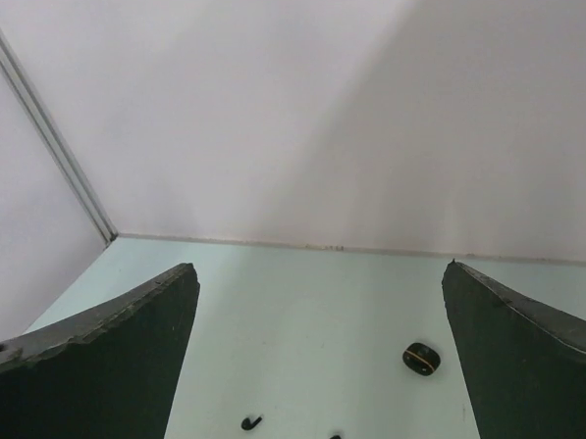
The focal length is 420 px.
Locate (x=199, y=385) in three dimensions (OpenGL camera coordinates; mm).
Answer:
(-151, -272, -696)

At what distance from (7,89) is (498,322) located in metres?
1.08

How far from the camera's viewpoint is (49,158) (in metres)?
1.01

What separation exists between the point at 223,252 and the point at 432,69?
588mm

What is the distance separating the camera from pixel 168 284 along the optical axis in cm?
12.3

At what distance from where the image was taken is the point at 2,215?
0.92m

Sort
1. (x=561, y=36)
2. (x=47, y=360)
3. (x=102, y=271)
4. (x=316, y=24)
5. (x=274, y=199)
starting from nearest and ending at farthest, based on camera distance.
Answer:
(x=47, y=360), (x=561, y=36), (x=316, y=24), (x=274, y=199), (x=102, y=271)

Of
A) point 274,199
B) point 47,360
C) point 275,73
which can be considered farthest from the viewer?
point 274,199

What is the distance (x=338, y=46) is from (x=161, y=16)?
314 mm

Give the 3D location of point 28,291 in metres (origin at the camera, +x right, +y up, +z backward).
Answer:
(-0.587, -0.161, -0.974)

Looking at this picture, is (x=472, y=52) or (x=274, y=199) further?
(x=274, y=199)

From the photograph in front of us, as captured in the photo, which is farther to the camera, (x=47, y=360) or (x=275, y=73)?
(x=275, y=73)

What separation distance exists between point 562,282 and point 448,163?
0.949 ft

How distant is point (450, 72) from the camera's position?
0.63m

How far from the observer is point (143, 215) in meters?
1.07

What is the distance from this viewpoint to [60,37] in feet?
2.75

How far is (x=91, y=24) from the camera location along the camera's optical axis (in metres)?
0.80

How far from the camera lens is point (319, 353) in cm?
69.5

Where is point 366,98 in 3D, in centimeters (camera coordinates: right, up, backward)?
(12.3, 20.2, -69.7)

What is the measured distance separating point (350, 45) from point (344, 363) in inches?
19.77

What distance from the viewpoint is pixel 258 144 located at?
0.83 m

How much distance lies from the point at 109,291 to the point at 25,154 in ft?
1.16

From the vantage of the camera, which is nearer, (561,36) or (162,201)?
(561,36)
